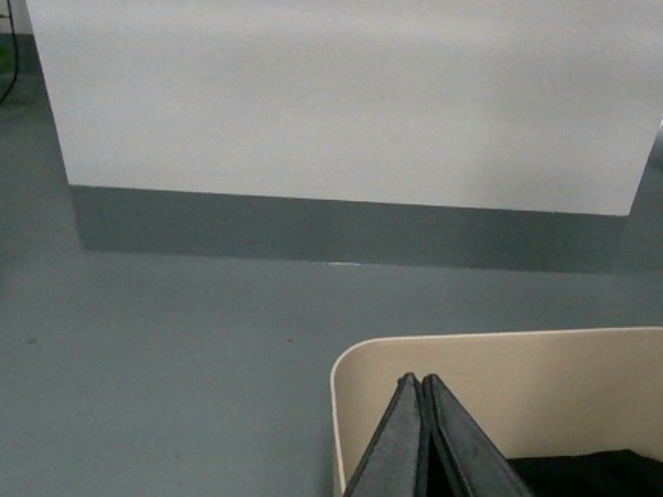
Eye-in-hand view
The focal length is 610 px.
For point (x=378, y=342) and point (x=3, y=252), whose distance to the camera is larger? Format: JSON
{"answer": "point (x=3, y=252)"}

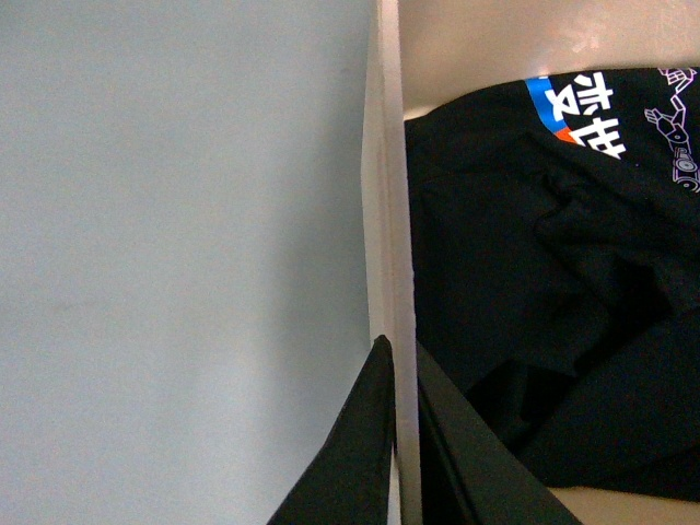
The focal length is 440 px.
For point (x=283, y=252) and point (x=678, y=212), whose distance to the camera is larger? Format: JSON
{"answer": "point (x=283, y=252)"}

